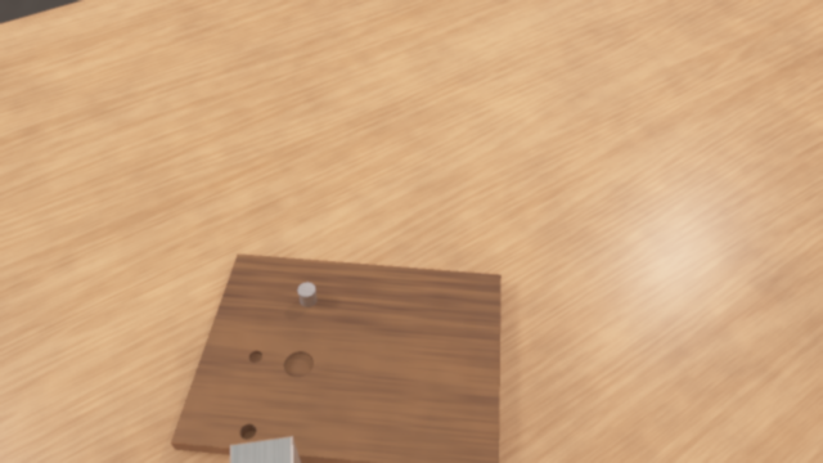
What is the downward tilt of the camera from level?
About 49 degrees.
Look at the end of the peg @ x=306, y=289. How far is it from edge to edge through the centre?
About 1.1 cm.
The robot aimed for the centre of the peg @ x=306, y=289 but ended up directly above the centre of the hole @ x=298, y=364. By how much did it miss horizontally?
About 4.8 cm.
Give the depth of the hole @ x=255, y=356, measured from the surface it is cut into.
About 0.3 cm.
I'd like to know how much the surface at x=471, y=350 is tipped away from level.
About 0 degrees.
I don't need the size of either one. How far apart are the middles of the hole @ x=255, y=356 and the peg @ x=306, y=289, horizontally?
About 5.2 cm.
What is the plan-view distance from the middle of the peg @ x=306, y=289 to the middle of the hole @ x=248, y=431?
About 9.6 cm.
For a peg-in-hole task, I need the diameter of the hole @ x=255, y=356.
About 0.9 cm.
